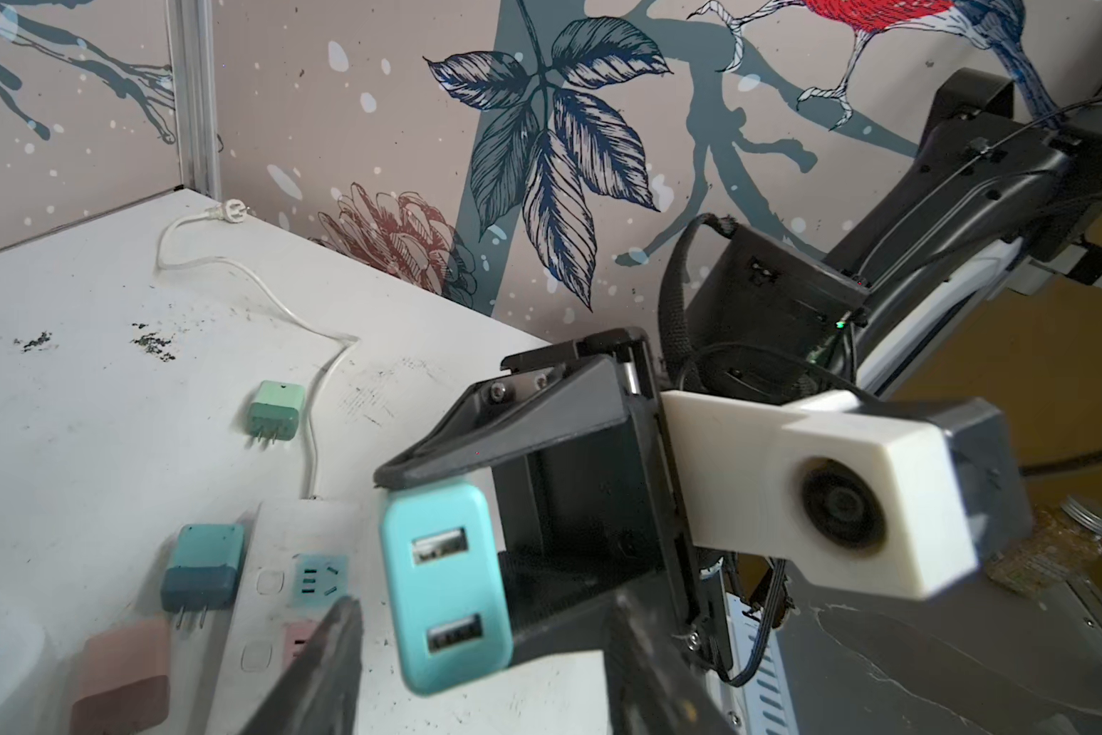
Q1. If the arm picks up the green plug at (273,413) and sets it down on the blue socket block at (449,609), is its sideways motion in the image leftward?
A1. No

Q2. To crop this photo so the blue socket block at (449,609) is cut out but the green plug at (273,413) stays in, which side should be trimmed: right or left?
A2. Right

